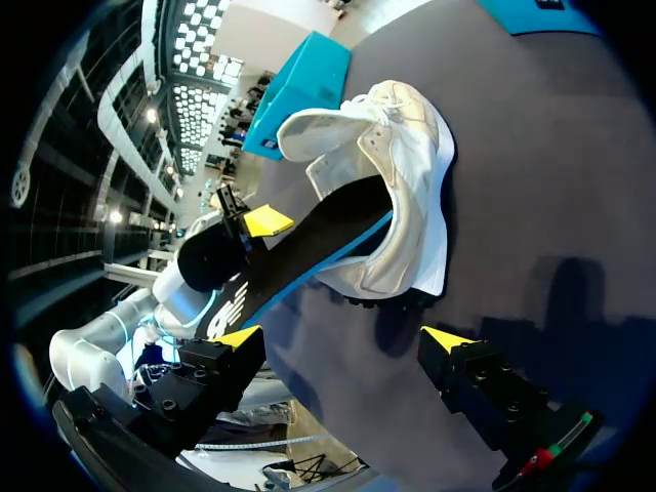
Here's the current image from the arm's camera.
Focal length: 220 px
Does the camera see pixel [317, 155] at a greater distance than pixel [490, 311]? Yes or no?
Yes.
How far away does pixel [200, 186] sit from the point where this was shot, in inches? Number only.
233.0
Tell me if pixel [424, 428] is nearer to the camera than 3 in. Yes or no?
No.
At what distance from the camera does pixel [393, 292] appear, in inches? Number only.
6.9
How much farther off is pixel [169, 172] than pixel [332, 175], in inches? Number only.
212.6
Estimate, in the real 3D scene, the distance from pixel [332, 175] to pixel [490, 311]. Measure in inches. Number only.
7.8
Distance between pixel [169, 172] and pixel [393, 292] please
Measure in inches. Number only.
348.3
